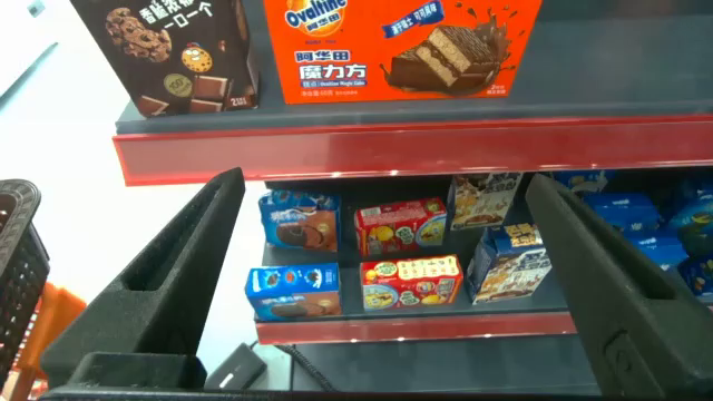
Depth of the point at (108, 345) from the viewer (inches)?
Roughly 2.7 inches from the viewpoint.

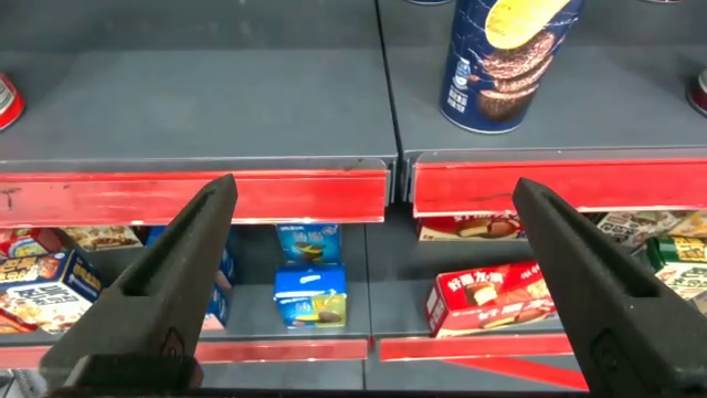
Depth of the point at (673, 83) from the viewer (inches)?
Roughly 12.0 inches from the viewpoint.

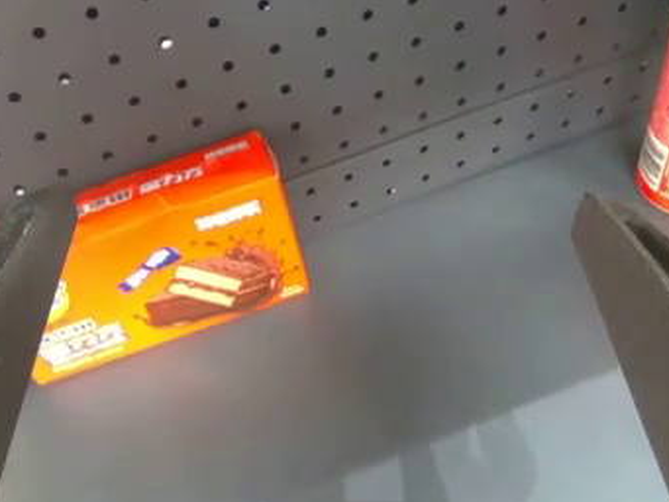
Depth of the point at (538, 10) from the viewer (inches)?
Roughly 14.6 inches from the viewpoint.

